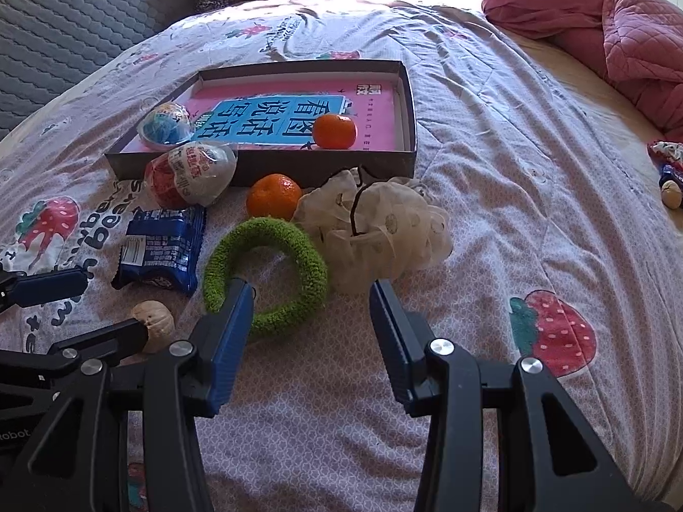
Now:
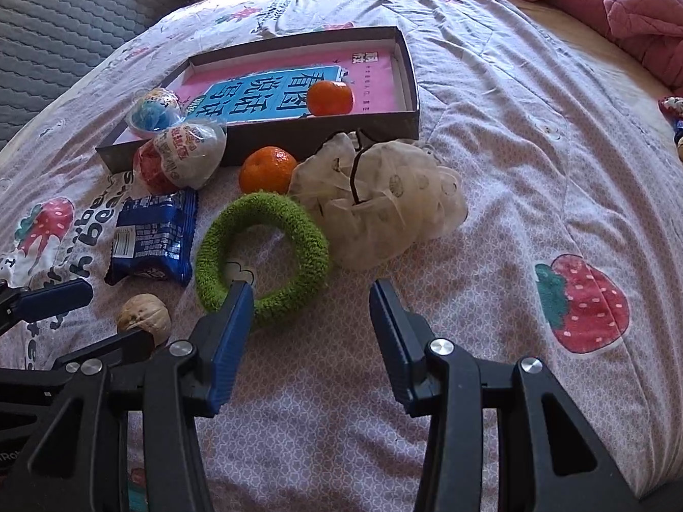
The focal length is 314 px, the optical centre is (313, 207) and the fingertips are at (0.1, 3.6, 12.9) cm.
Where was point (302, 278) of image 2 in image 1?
[304, 298]
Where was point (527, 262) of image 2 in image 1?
[502, 296]
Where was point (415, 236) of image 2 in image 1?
[404, 267]
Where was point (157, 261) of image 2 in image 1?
[165, 272]
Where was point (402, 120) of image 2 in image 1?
[400, 159]
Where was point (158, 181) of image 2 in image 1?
[169, 196]
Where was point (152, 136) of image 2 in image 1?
[163, 150]
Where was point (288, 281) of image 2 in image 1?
[289, 299]
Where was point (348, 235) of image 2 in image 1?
[345, 262]
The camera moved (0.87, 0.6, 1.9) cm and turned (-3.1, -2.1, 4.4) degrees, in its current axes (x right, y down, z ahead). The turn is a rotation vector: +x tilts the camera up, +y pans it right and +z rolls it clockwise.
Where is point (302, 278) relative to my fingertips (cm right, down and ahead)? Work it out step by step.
Same point in image 1: (304, 298)
Lens distortion: small
Without the rotation = (304, 298) rotated by (3.1, 2.1, -4.4) degrees = (322, 280)
Shift in x = 322 - 302 = 20 px
Pixels from centre = 322 - 313 = 9 px
Depth = (focal length · move right - pixels from centre · move ahead) / shift = (314 · 0.87 - 9 · 1.9) / 20 = (273.18 - 17.1) / 20 = 256.08 / 20 = 12.8 cm
Right of the camera = (x - centre x) · depth / focal length = (302 - 313) · 12.8 / 314 = -0.4 cm
Down from the camera = (y - centre y) · depth / focal length = (278 - 207) · 12.8 / 314 = 2.9 cm
Offset = (right, down, depth) - fingertips = (-0.4, 2.9, 12.8) - (0.1, 3.6, 12.9) = (-0.5, -0.7, -0.1) cm
Between the fingers? yes
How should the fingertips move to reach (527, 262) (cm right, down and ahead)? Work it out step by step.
Same point in image 1: (502, 296)
Lens distortion: too large to triangulate
Estimated depth ≈ 13.3 cm
Right of the camera ≈ 11.1 cm
Down from the camera ≈ 2.8 cm
Offset = (right, down, depth) - fingertips = (11.1, 2.8, 13.3) - (0.1, 3.6, 12.9) = (11.0, -0.8, 0.4) cm
Between the fingers? no
